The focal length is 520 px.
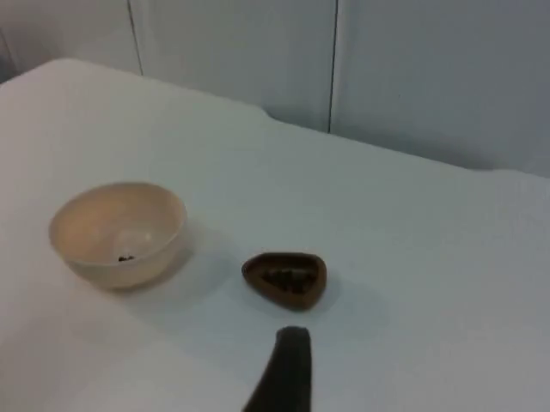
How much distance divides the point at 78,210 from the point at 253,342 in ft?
0.850

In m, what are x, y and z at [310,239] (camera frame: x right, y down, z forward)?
(0.046, 0.024, 0.651)

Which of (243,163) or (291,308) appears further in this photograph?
(243,163)

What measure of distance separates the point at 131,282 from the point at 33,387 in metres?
0.132

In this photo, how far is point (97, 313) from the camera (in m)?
0.563

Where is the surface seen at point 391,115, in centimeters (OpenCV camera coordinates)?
(18.2, -16.4, 81.4)

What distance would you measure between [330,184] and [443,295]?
23.8 cm

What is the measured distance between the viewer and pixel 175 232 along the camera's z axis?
2.026 ft

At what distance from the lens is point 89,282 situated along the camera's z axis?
1.963 ft

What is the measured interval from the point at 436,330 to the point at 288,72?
49.8cm

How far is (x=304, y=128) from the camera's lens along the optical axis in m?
0.872

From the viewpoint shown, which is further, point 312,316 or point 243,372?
point 312,316

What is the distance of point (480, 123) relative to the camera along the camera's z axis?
29.65 inches

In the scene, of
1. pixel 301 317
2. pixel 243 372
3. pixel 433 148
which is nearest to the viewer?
pixel 243 372

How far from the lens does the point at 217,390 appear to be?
0.487 m

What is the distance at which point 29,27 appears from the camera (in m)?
1.101

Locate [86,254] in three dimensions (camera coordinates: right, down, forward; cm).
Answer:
(-21.7, 3.9, 61.0)

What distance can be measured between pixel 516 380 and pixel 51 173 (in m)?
0.655

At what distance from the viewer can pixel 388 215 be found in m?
0.689

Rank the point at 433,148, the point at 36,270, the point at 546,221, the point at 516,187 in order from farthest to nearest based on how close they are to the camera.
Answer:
the point at 433,148 → the point at 516,187 → the point at 546,221 → the point at 36,270

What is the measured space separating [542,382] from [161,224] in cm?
43.8

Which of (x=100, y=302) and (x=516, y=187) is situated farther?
(x=516, y=187)

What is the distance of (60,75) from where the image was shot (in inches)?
40.73
